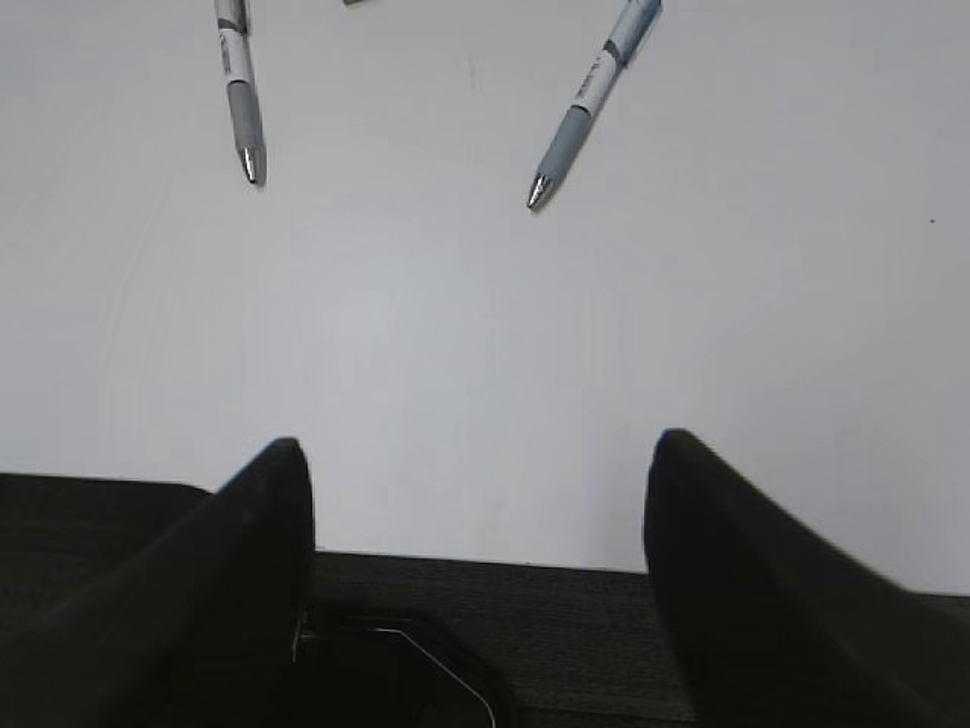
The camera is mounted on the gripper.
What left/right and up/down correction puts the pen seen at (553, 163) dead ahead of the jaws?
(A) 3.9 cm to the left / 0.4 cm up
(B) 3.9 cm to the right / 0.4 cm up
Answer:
B
